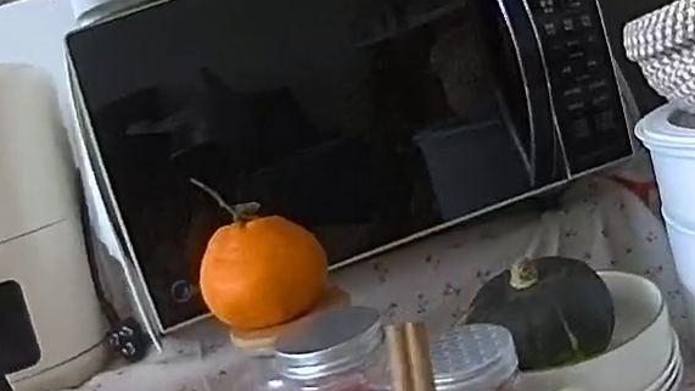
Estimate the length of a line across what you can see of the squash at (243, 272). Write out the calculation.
True span ≈ 7.3 cm
Opposite edges: (222, 323), (267, 216)
Apparent span = √((267 − 222)² + (323 − 216)²) = 116 px
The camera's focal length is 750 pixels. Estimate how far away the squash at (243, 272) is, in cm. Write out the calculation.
Distance from the camera = focal length × true span / apparent span = 750 × 7.3 / 116 = 47.2 cm
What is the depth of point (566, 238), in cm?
71.1
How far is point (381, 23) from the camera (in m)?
0.57
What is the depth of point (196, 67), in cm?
52.0
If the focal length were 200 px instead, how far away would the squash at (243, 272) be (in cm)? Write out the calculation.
Distance from the camera = focal length × true span / apparent span = 200 × 7.3 / 116 = 12.6 cm
